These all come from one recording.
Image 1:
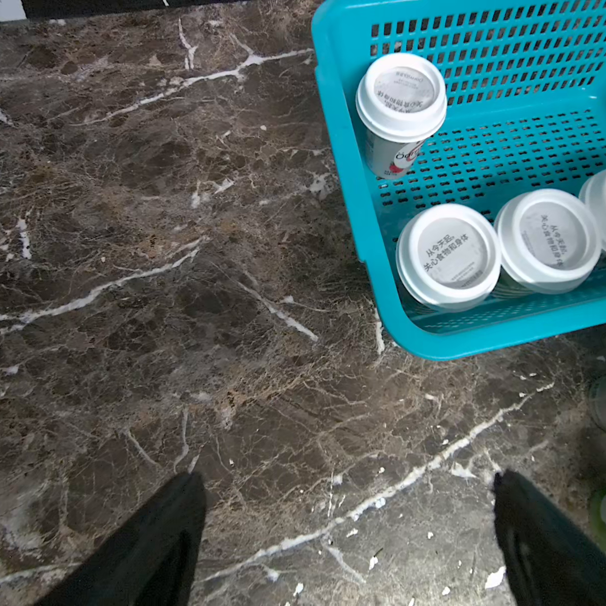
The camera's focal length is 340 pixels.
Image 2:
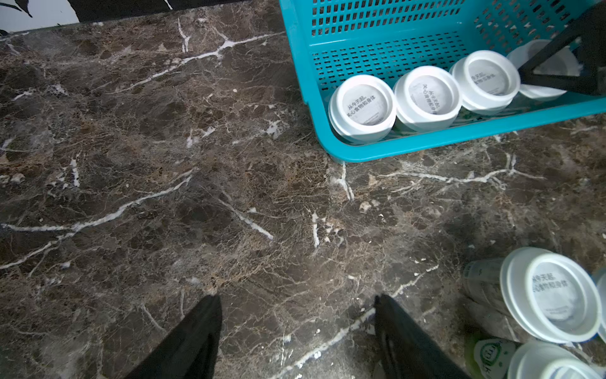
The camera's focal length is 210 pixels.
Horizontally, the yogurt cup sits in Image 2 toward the right.
